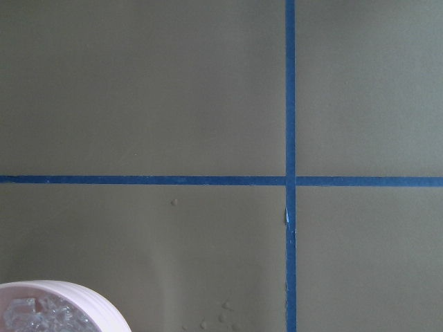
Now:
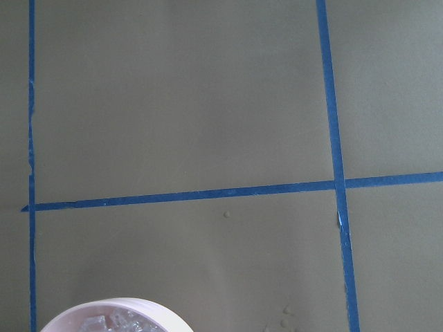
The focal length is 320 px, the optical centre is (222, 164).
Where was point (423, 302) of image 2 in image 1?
[360, 306]
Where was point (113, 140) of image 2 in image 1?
[64, 114]
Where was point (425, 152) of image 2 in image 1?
[377, 156]
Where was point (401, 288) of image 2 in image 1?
[340, 290]
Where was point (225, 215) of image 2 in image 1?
[172, 203]
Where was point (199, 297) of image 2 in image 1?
[138, 285]
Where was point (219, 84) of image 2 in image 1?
[180, 66]
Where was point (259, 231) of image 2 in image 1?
[206, 222]
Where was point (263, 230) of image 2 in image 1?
[209, 222]
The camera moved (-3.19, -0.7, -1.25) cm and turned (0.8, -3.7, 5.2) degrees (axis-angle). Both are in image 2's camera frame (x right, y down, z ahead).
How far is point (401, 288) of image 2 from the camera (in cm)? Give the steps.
Match in image 1: (340, 290)
Lens distortion: small
With the camera's turn undone = (340, 290) rotated by (-0.8, 3.7, -5.2) degrees = (376, 286)
Disparity in x = 376 − 401 = -25 px
Pixels from centre = 376 − 222 = 154 px
Depth = (focal length × move right − pixels from centre × move ahead) / disparity = (320 × (-3.19) − 154 × (-1.25)) / (-25) = (-1020.8 − (-192.5)) / (-25) = -828.3 / (-25) = 33.1 cm
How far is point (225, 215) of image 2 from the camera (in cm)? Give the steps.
Match in image 1: (172, 203)
Lens distortion: small
With the camera's turn undone = (172, 203) rotated by (-0.8, 3.7, -5.2) degrees = (197, 211)
Disparity in x = 197 − 225 = -28 px
Pixels from centre = 197 − 222 = -25 px
Depth = (focal length × move right − pixels from centre × move ahead) / disparity = (320 × (-3.19) − (-25) × (-1.25)) / (-28) = (-1020.8 − 31.25) / (-28) = -1052.05 / (-28) = 37.6 cm
